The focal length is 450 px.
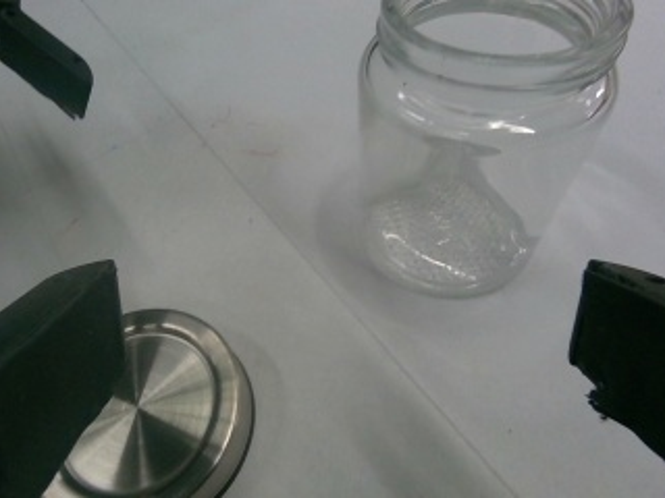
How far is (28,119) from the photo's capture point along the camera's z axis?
0.874ft

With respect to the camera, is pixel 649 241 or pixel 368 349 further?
pixel 649 241

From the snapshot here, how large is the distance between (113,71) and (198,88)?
67 millimetres

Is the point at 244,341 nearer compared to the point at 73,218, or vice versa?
the point at 244,341

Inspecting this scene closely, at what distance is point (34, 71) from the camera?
174 millimetres

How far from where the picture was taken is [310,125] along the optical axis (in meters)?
0.249

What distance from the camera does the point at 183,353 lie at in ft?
0.503

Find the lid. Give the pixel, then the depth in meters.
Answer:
(154, 413), 0.142 meters

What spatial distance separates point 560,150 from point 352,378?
153 millimetres

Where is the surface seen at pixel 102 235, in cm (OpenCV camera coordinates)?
(-11.1, -0.7, 21.1)

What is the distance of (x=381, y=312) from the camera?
0.180 meters

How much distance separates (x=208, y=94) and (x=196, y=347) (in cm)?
17.6

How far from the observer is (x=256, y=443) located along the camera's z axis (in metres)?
0.153

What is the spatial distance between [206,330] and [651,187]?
0.203 meters

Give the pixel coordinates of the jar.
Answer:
(489, 146)

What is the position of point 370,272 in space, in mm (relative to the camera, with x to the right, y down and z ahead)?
(16, 10, 191)

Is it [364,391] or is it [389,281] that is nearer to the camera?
[364,391]

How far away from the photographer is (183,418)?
0.141 m

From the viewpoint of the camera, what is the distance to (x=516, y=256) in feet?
0.629
